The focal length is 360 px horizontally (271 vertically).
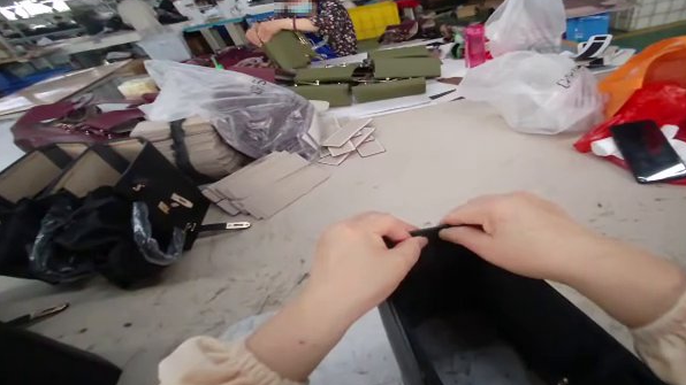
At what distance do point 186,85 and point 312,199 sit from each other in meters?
0.42

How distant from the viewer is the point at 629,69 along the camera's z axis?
1.908ft

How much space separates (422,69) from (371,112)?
317 millimetres

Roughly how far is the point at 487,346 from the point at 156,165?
645 millimetres

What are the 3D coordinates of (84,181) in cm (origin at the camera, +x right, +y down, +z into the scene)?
(-42.7, -3.2, 66.9)

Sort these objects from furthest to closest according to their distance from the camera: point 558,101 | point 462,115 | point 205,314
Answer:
point 462,115
point 558,101
point 205,314

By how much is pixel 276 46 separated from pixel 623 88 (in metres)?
1.35

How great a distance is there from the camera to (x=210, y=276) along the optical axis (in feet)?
2.14

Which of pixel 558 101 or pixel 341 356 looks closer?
pixel 341 356

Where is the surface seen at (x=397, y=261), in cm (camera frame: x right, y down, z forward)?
(4.3, 6.7, 27.8)

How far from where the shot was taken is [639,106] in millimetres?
594

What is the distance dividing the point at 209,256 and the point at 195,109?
38.4 cm

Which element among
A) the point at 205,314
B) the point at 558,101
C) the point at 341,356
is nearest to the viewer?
the point at 341,356

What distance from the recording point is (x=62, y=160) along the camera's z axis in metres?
0.77

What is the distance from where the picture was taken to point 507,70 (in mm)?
777

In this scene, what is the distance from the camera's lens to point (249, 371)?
0.799 ft

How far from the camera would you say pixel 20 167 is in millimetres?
717

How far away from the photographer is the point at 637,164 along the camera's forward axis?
56.4 centimetres

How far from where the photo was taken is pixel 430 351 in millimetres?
452

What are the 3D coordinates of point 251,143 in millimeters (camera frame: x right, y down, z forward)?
(-207, -155, 848)

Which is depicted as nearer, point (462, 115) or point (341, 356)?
point (341, 356)

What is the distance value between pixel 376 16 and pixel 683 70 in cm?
482.8
